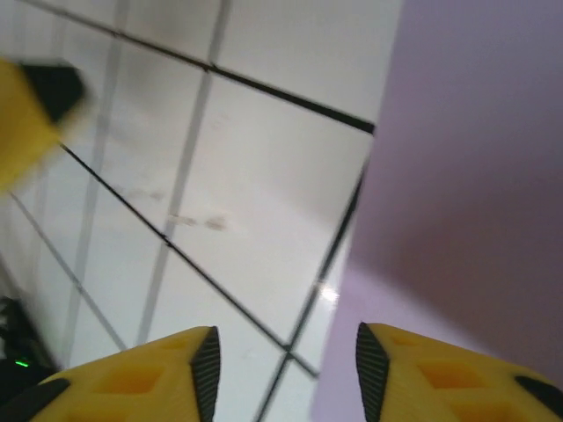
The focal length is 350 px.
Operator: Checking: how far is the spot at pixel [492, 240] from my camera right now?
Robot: ~103 mm.
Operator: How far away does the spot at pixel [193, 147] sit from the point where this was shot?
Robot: ~186 mm.
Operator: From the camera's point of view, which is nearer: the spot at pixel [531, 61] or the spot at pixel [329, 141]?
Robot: The spot at pixel [531, 61].
